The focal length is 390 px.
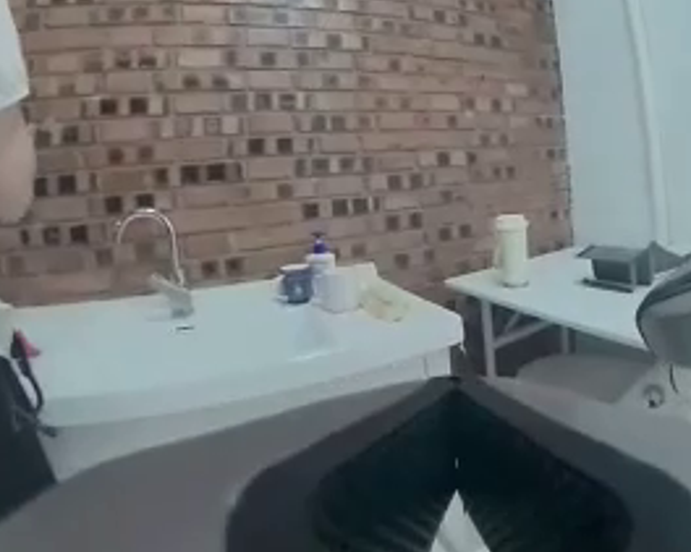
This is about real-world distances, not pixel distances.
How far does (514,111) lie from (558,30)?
16.41 inches

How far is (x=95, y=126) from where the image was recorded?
89.9 centimetres

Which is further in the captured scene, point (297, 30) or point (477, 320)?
point (477, 320)

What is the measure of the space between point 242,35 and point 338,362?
85.4 centimetres

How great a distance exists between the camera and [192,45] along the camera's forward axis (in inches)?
36.03

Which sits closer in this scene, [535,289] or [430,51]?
[535,289]

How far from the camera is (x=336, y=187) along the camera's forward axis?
1094 mm

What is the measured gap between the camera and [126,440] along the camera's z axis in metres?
0.617

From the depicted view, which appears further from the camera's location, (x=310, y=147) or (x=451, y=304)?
(x=451, y=304)

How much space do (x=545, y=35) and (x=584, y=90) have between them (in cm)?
28.1

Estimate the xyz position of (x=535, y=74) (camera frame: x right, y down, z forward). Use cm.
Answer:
(67.7, -73.7, 120.2)

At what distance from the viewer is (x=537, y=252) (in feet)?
4.374

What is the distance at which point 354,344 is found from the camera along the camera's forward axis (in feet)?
2.249

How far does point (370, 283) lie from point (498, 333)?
480 mm

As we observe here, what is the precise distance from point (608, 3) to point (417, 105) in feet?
2.559

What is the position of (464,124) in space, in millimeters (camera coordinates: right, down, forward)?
(373, -489, 1167)

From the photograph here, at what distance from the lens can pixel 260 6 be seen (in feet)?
3.062

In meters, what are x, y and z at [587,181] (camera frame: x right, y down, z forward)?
(0.890, -0.331, 1.249)

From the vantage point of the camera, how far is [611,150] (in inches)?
43.54

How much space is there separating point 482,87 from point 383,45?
37.7cm

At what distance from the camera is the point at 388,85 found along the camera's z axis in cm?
107.5
